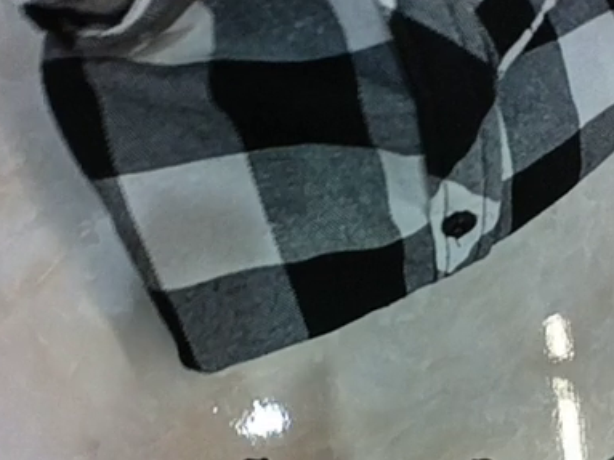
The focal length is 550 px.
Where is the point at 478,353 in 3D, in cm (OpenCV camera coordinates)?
(8.0, 5.9, 24.6)

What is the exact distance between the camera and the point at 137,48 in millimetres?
149

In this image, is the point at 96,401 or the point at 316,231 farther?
the point at 96,401

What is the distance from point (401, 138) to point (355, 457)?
15.5 cm

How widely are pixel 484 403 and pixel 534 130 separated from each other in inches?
5.48

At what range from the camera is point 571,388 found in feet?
0.865

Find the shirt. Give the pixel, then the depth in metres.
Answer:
(339, 101), 0.153 metres

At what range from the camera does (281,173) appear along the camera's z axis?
166mm

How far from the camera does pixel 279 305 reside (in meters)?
0.184

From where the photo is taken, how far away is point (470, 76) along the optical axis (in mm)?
139

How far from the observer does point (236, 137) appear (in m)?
0.161

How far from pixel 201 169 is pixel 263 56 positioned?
0.127 ft

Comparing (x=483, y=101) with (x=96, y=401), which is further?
(x=96, y=401)

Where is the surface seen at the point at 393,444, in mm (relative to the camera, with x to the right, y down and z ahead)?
(39, 101, 240)

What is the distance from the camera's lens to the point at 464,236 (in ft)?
0.624

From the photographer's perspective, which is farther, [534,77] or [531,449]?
[531,449]

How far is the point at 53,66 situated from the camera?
0.154 meters

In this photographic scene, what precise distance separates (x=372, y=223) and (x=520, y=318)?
0.120 metres
